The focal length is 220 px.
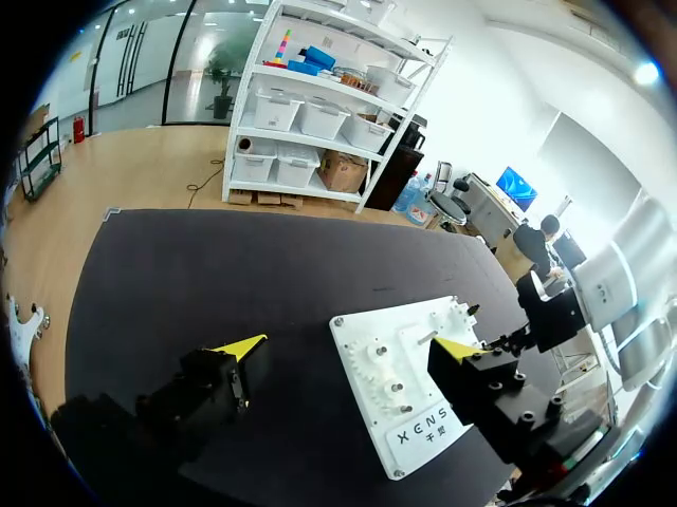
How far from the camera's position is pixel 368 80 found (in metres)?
1.127

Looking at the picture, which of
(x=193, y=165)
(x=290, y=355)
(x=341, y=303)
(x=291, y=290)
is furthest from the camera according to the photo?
(x=193, y=165)

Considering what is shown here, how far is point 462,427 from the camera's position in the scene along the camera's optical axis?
239mm

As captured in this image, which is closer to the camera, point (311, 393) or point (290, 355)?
point (311, 393)

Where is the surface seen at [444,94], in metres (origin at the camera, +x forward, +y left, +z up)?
(1.565, -0.924, 1.576)

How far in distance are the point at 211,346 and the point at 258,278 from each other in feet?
0.404

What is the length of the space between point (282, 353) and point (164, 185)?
66.92 inches

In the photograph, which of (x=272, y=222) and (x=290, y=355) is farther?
(x=272, y=222)

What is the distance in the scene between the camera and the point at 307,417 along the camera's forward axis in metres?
0.202

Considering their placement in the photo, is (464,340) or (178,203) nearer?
(464,340)

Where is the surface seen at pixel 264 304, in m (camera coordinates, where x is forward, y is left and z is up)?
(0.279, 0.112, -0.062)

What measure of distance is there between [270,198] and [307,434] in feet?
5.068

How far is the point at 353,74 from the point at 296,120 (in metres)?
0.496

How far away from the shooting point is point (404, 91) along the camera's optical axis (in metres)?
1.116

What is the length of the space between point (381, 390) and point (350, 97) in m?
1.815

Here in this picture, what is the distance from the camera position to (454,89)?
1521 mm

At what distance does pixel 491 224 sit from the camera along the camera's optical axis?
2.430 m

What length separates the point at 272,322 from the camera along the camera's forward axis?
267 millimetres

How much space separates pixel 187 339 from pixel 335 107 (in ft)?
5.230

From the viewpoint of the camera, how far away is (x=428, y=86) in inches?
42.61

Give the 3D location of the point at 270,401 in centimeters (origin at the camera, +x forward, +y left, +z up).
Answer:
(19.9, 8.7, -16.0)

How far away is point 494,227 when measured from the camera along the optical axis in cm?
239.7

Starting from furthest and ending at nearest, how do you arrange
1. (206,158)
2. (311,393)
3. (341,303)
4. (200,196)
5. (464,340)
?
(206,158), (200,196), (464,340), (341,303), (311,393)
